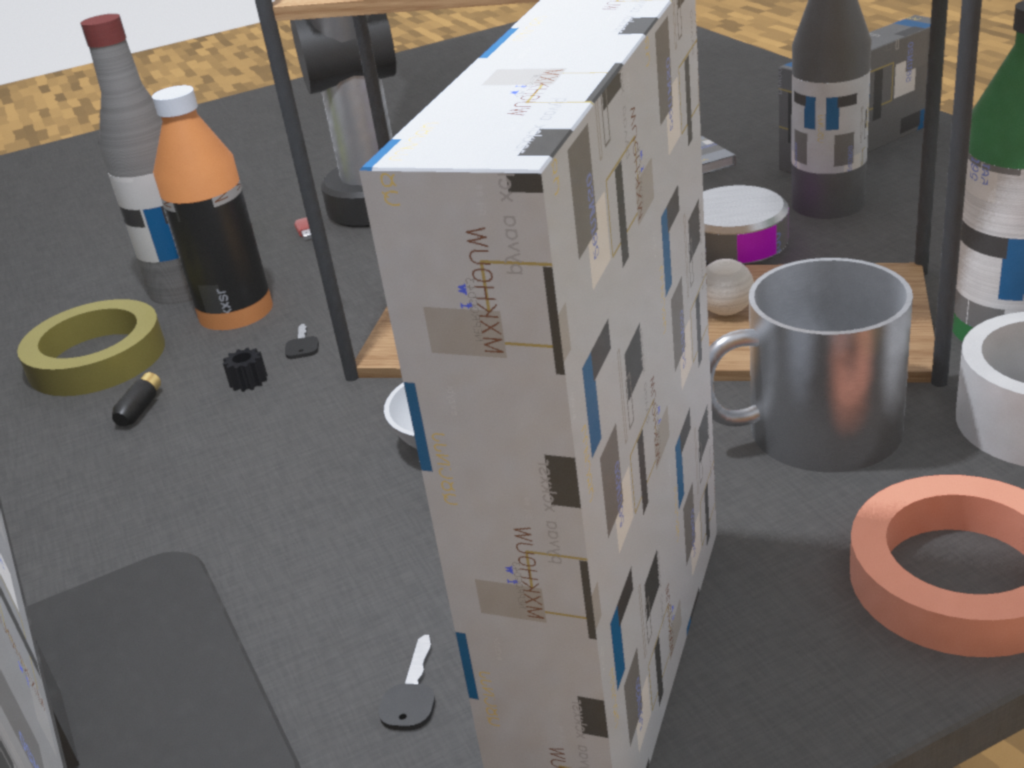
- Depth estimate for the plug at (135,400), please. (in cm)
- 81.8 centimetres
- Is the camera closer to the ball at (728,286) than to the spot at (977,499)?
- nope
- Say the depth of the key at (302,345). (in cm)
- 88.0 centimetres
